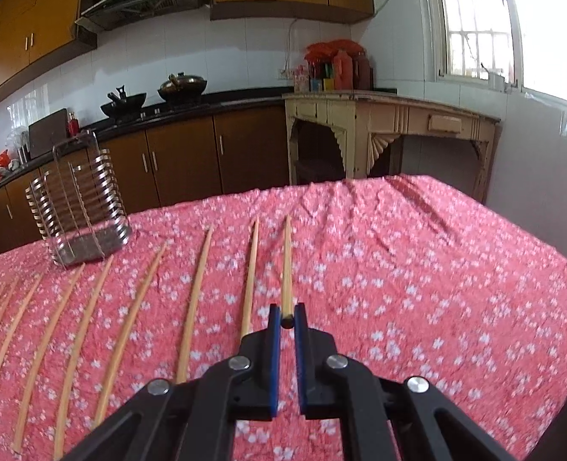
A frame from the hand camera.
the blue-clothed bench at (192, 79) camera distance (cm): Not found
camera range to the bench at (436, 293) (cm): 22.0
